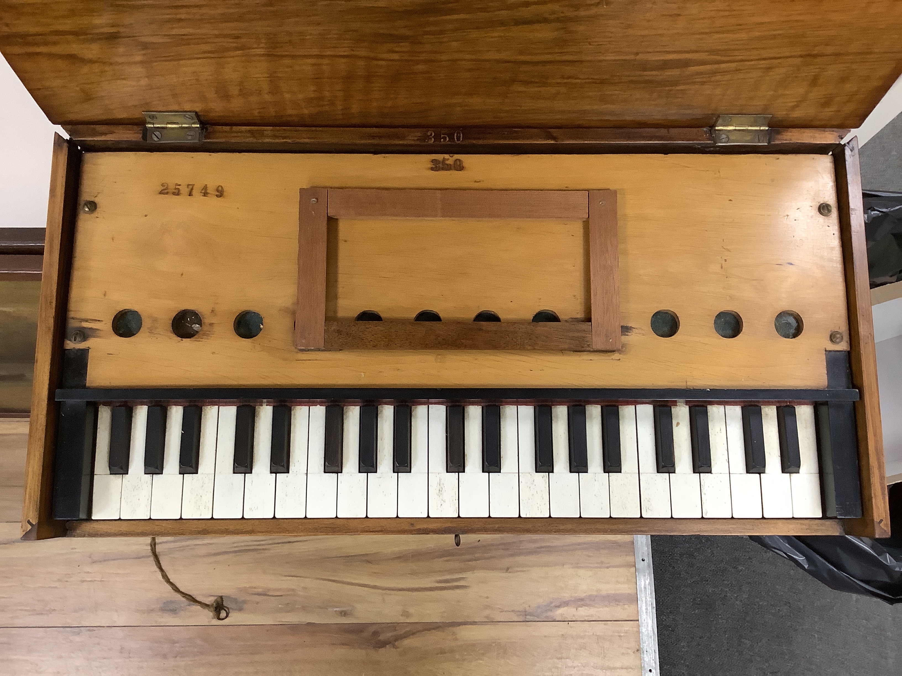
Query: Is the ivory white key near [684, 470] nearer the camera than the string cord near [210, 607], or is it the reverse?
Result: The ivory white key
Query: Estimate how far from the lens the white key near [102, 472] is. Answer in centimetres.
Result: 50.2 centimetres
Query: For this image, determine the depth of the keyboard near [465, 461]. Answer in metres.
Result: 0.505 metres
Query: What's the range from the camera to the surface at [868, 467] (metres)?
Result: 0.490 metres
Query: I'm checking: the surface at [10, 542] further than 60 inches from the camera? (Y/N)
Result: N
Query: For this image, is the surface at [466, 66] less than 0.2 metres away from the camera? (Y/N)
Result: N
